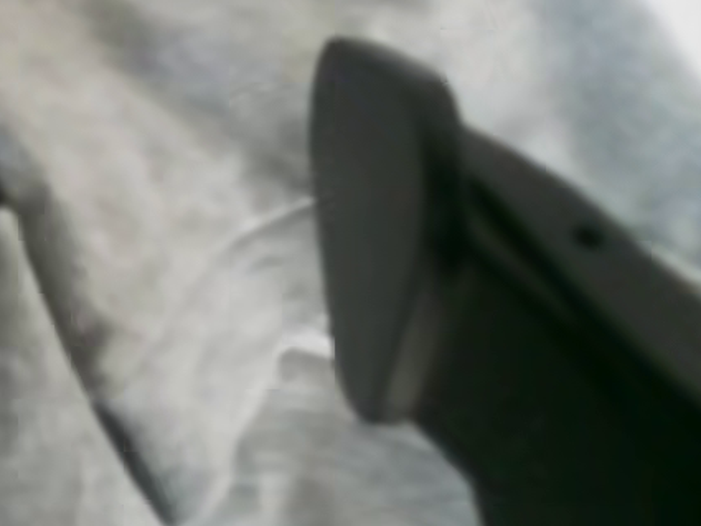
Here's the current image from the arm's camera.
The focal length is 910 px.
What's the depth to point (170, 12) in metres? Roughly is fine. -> Point (170, 12) has a depth from the camera of 0.17 metres.
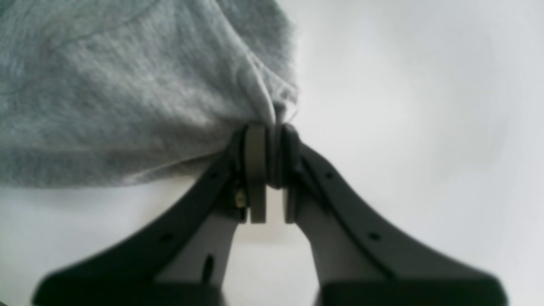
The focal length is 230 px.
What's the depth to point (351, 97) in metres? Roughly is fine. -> Point (351, 97) has a depth from the camera of 0.12 metres.
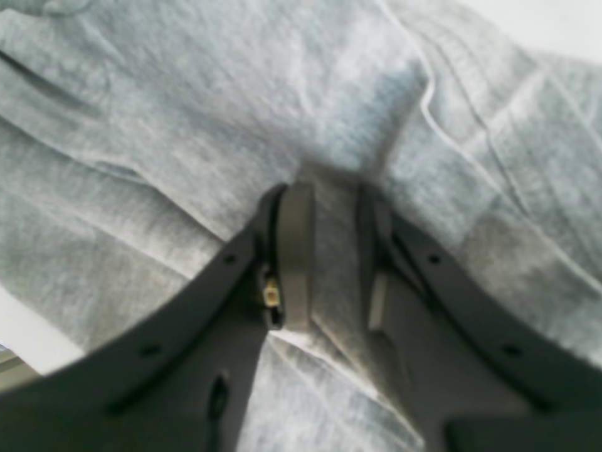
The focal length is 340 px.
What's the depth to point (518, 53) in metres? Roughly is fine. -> Point (518, 53) has a depth from the camera of 0.09 metres.
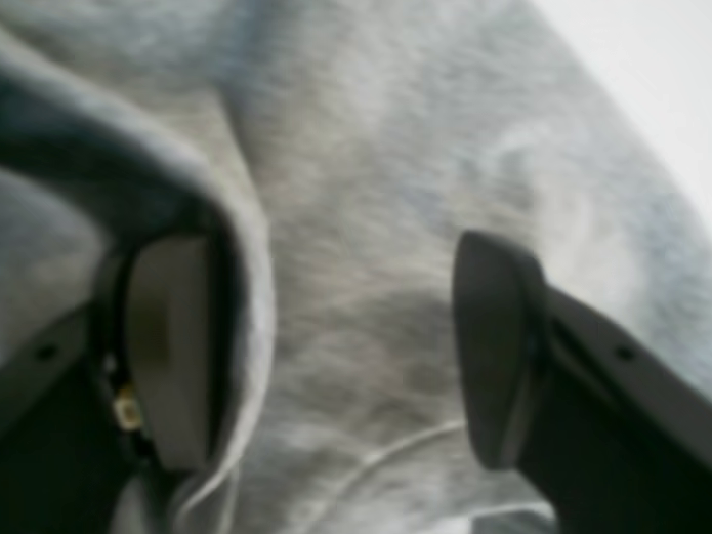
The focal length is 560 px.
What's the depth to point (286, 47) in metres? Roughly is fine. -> Point (286, 47) has a depth from the camera of 0.12 metres.
